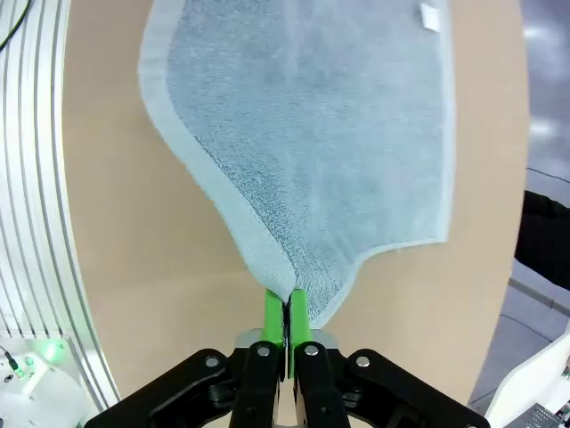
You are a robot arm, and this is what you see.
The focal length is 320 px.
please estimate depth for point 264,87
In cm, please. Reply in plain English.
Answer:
Looking through the camera, point 264,87 is about 23.5 cm away.
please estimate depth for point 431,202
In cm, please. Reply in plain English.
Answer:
Looking through the camera, point 431,202 is about 35.2 cm away.
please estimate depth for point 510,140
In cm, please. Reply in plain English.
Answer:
Looking through the camera, point 510,140 is about 37.1 cm away.
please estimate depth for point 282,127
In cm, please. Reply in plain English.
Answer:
Looking through the camera, point 282,127 is about 25.1 cm away.
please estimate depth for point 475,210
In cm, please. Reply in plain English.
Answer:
Looking through the camera, point 475,210 is about 37.8 cm away.
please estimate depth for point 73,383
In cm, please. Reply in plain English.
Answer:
Looking through the camera, point 73,383 is about 41.5 cm away.
